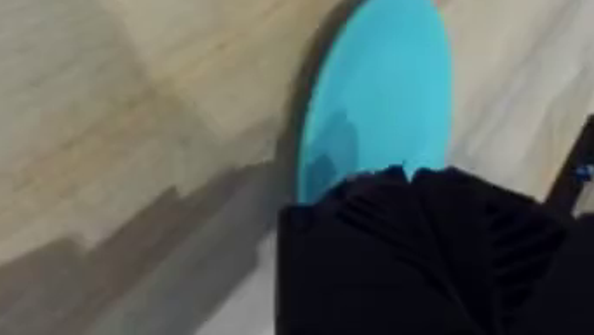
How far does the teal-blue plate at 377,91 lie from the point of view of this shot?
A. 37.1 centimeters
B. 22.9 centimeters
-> B
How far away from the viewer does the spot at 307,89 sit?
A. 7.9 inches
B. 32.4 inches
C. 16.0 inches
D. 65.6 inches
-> A
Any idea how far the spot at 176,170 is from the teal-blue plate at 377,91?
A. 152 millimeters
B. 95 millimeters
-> B
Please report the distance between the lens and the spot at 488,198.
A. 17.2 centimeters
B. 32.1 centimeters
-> A
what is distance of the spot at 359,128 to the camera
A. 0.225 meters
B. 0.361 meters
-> A
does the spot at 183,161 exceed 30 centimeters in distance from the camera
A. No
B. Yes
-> A
